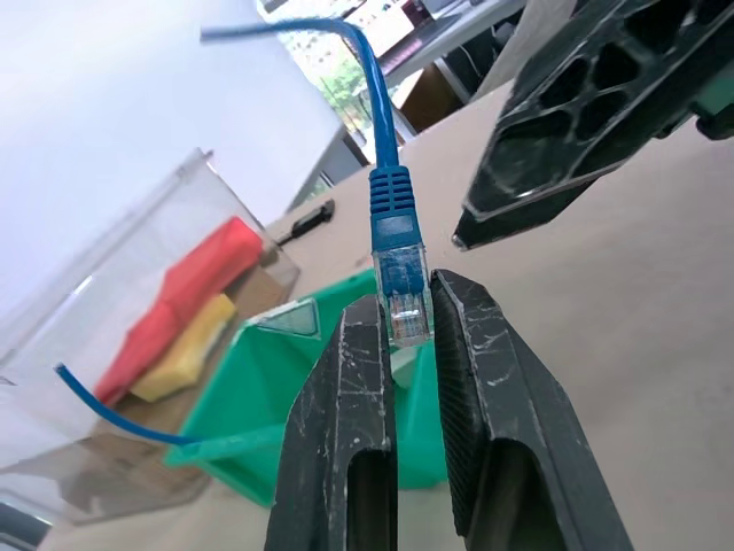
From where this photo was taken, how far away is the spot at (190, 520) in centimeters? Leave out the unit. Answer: 35.0
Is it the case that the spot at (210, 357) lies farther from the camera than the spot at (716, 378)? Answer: Yes
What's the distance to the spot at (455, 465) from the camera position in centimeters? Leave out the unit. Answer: 7.0
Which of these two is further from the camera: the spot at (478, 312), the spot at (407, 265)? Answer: spot at (407, 265)
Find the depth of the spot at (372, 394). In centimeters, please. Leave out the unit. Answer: 6.4
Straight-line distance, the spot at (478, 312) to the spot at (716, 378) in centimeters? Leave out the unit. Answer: 16.9
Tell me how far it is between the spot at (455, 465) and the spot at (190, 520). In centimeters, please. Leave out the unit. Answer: 35.7
